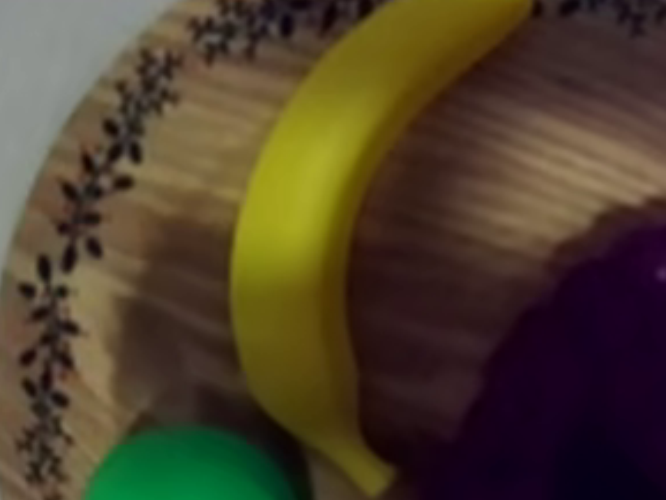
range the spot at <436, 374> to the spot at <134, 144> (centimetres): 11.8
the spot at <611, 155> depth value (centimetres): 24.5
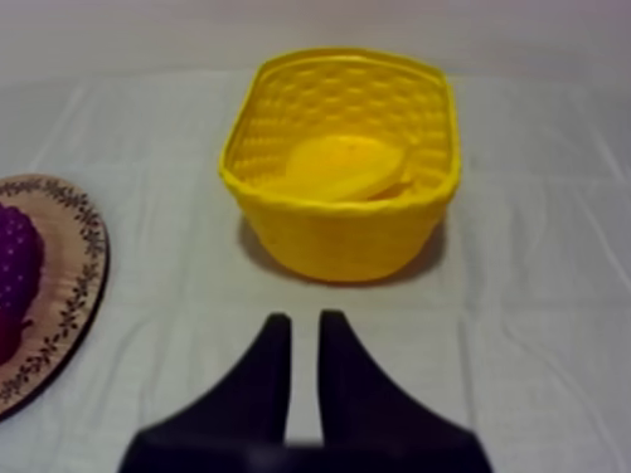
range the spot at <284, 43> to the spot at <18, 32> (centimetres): 41.3
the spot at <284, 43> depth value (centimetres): 61.9
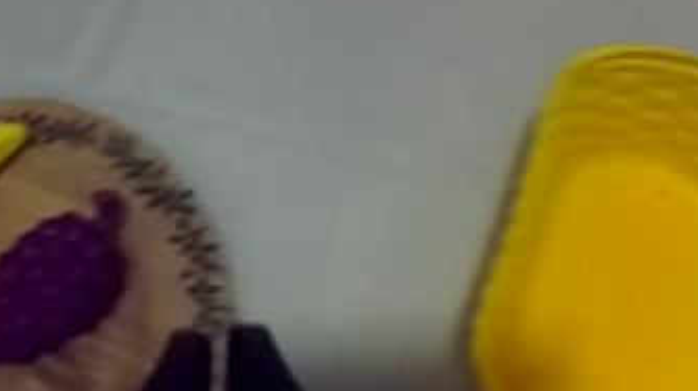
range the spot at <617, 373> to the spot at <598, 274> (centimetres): 5.9
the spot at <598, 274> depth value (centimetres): 45.9
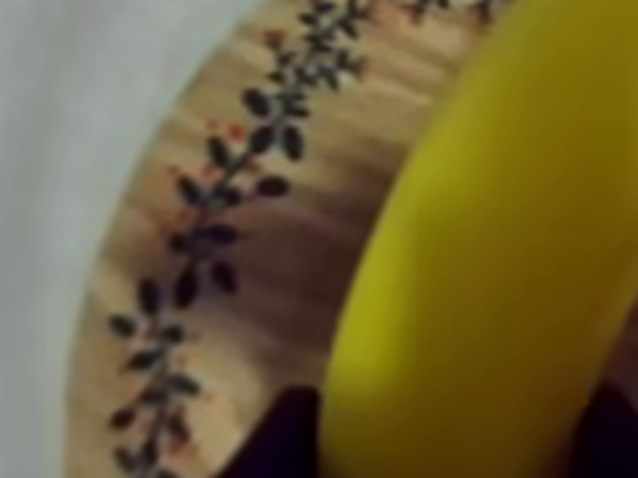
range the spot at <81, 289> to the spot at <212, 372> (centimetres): 4.5
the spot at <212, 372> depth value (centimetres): 23.3
